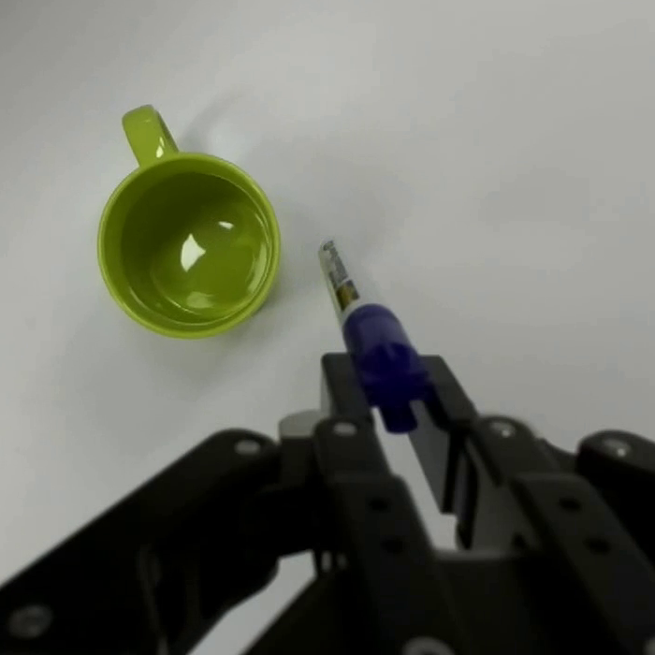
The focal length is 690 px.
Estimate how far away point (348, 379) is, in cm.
15.4
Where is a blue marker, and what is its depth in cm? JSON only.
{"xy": [386, 361], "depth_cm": 15.9}
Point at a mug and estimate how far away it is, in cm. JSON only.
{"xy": [187, 230], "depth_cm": 39.7}
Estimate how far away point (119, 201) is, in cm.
31.8
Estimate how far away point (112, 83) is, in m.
0.411
